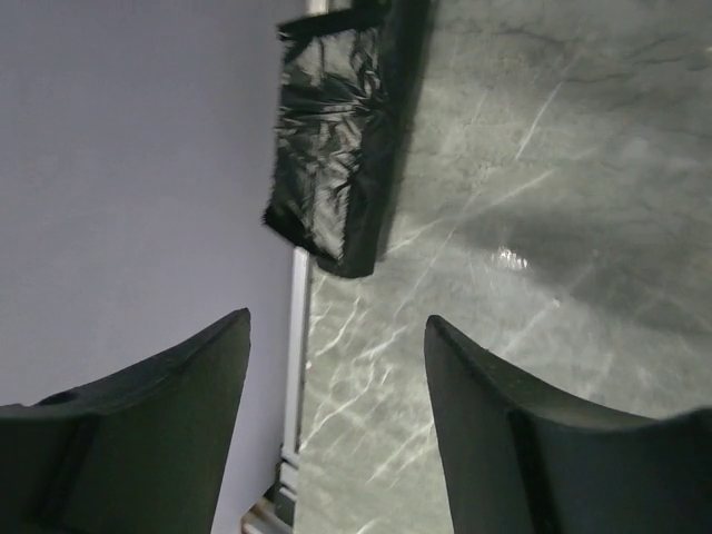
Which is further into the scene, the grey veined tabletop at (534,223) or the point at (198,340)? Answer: the grey veined tabletop at (534,223)
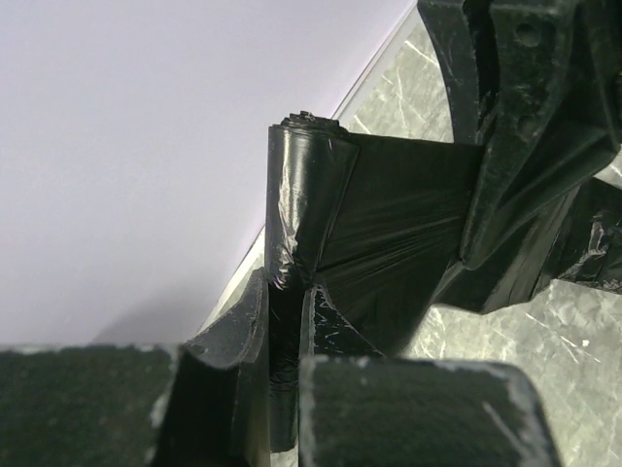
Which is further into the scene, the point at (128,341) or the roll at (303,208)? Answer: the point at (128,341)
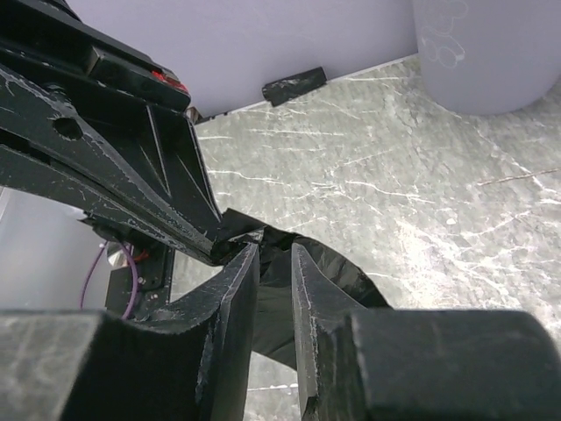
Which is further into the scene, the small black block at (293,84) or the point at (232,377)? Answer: the small black block at (293,84)
